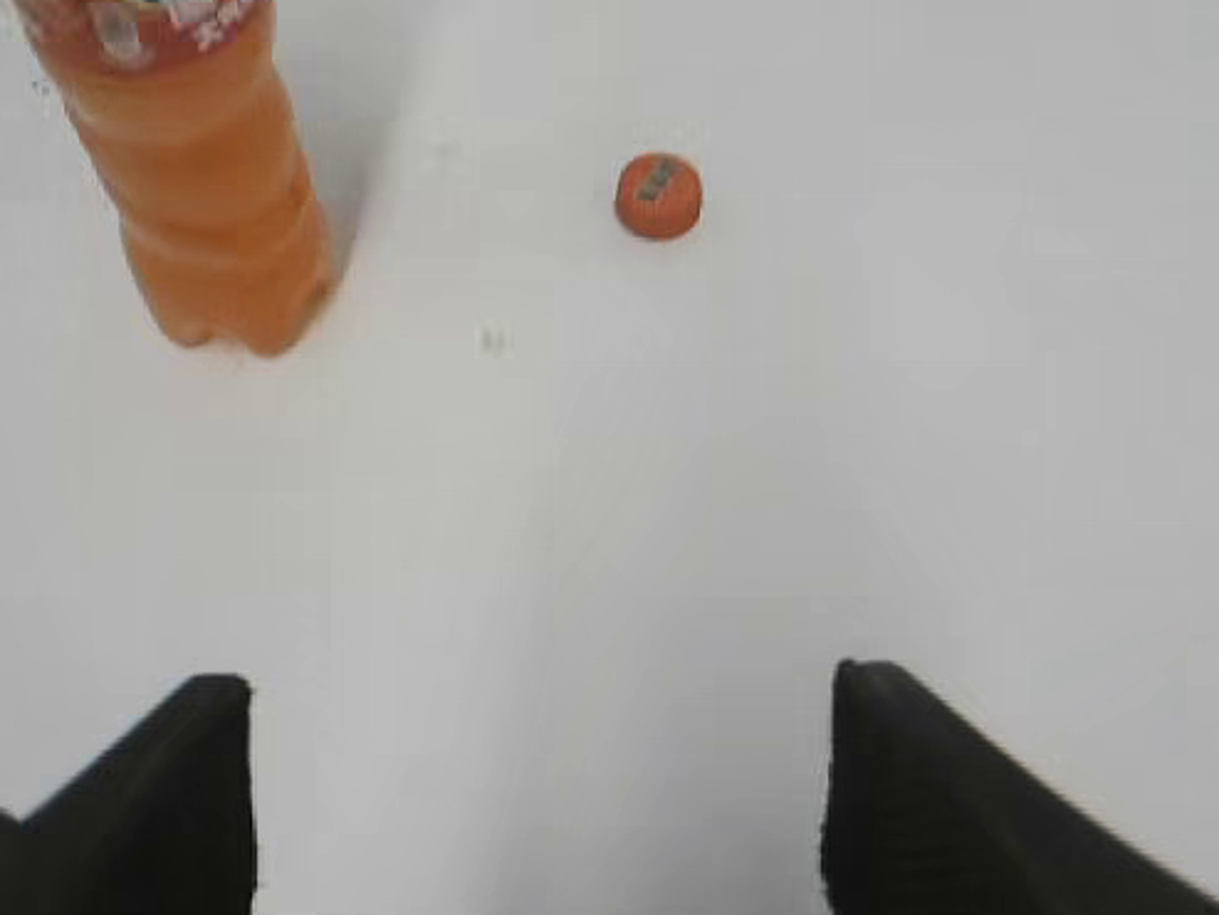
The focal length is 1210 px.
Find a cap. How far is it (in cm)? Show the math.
Location: (656, 196)
Endpoints: (617, 188), (701, 205)
Apparent size = √((701 - 617)² + (205 - 188)²) = 86 px
Real size ≈ 2.9 cm
Distance from the camera = focal length · real size / apparent size = 1210 · 2.9 / 86 = 40.8 cm
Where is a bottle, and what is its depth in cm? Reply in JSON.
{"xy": [206, 186], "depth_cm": 31.4}
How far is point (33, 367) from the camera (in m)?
0.389
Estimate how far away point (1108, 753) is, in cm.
33.8
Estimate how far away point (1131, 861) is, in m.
0.084
